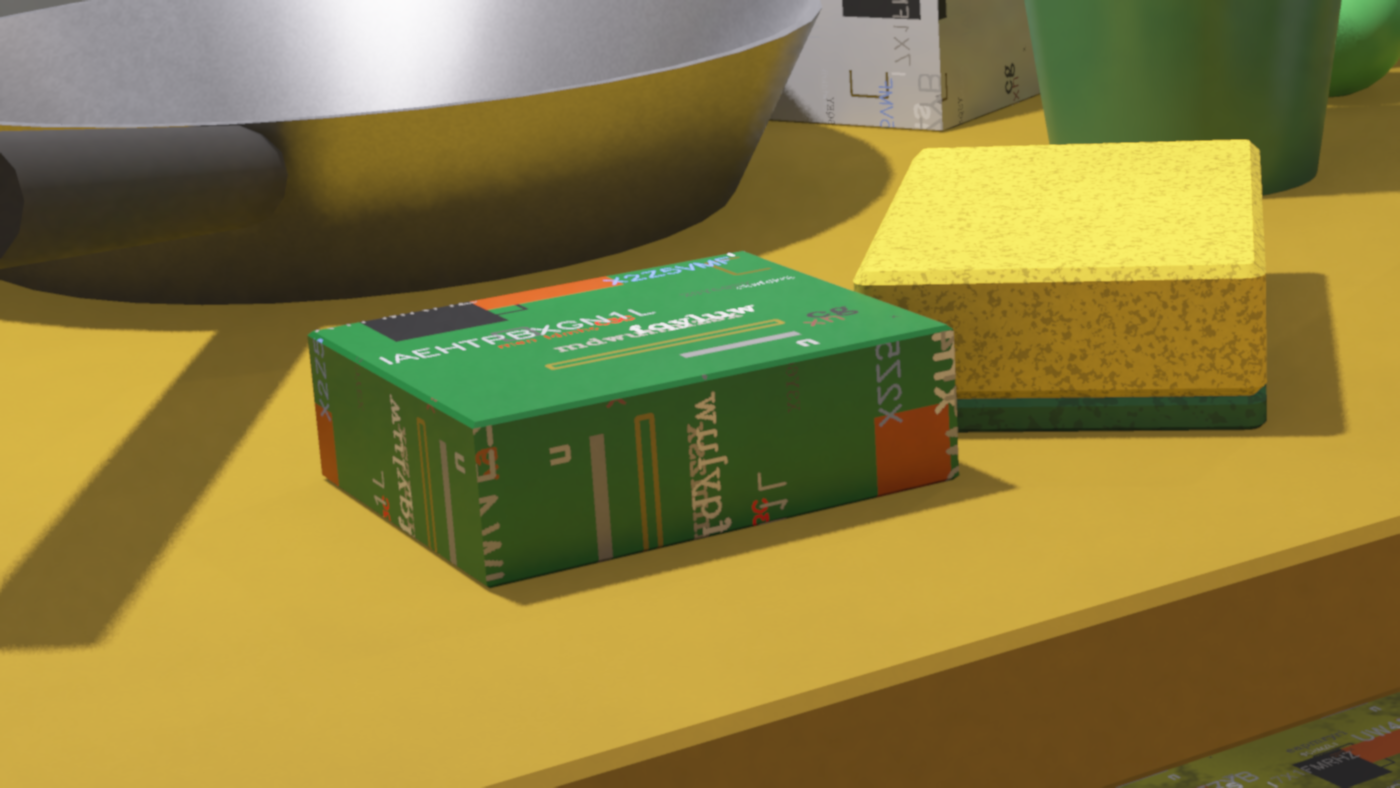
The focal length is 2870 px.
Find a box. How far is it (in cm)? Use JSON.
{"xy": [632, 412], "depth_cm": 45.2}
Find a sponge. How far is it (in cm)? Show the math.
Location: (1087, 282)
Endpoints: (866, 295), (1265, 284)
Size in pixels = √((1265 - 866)² + (295 - 284)²) = 399 px
Real size ≈ 6.9 cm
Distance from the camera = focal length × real size / size in pixels = 2870 × 6.9 / 399 = 49.6 cm
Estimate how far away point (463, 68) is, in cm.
81.7
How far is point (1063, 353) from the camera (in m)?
0.502
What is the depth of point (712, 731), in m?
0.391
